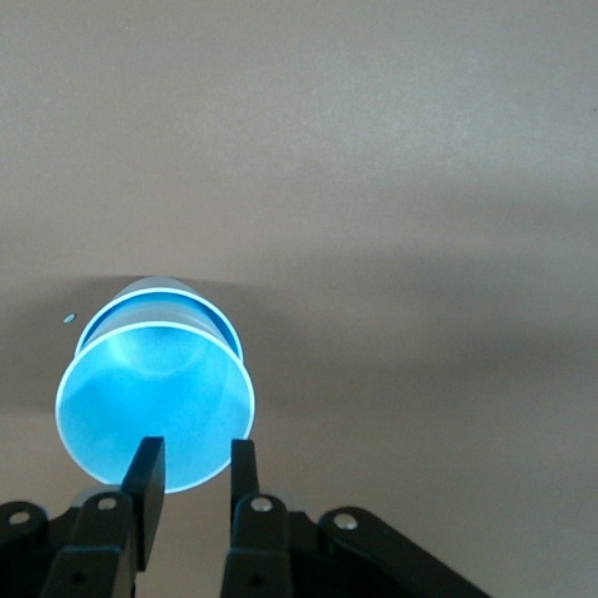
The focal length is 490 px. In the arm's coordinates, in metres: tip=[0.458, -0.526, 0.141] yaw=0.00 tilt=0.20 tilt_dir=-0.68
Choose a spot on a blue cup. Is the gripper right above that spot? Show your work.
Blue cup: pixel (157, 369)
Where the gripper would land: (175, 355)
Error right in the picture ≈ -0.011 m
Error up in the picture ≈ -0.008 m
Picture right, in the arm's axes = (cos(yaw), sin(yaw)) = (cos(0.00), sin(0.00)) = (1.000, 0.000)
Picture up, in the arm's axes = (-sin(yaw), cos(yaw)) = (0.000, 1.000)
Move = error right * picture right + error up * picture up = -0.011 * (1.000, 0.000) + (-0.008) * (0.000, 1.000) = (-0.011, -0.008) m
Target = tip + move = (0.458, -0.526) + (-0.011, -0.008) = (0.447, -0.534) m
Length of the move = sqrt((-0.011)^2 + (-0.008)^2) = 0.014 m
Lined up (within 0.02 m)? 0.014 < 0.02, so yes
